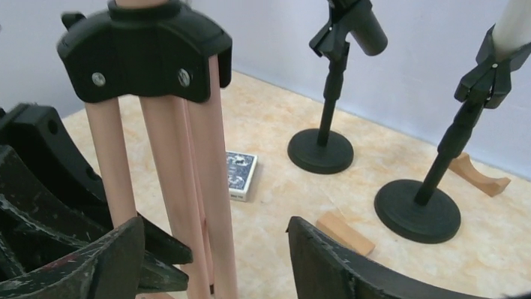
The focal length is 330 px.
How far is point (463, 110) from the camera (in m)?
0.342
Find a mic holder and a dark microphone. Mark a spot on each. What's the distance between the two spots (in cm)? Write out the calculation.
Mic holder: at (416, 209), depth ~ 44.0 cm
Dark microphone: at (367, 33), depth ~ 43.1 cm
Difference in the image plane ~ 24.7 cm
Depth difference = 44.0 - 43.1 = 0.9 cm
Total distance = sqrt(difference in the image plane**2 + depth difference**2) = sqrt(24.7**2 + 0.9**2) = 24.7 cm
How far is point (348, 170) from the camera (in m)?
0.530
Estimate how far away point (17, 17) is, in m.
0.580
